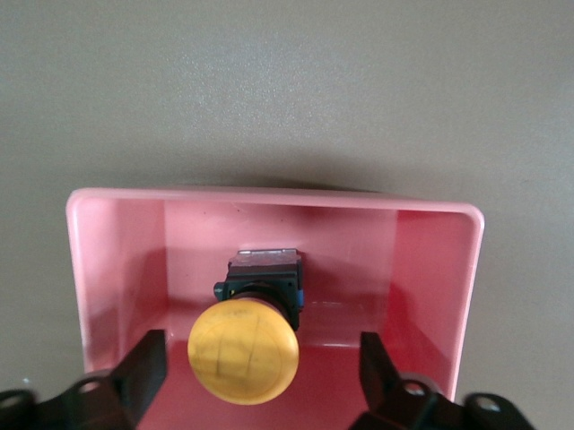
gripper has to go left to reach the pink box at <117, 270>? Yes.
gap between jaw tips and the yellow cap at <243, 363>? 2.0 inches.
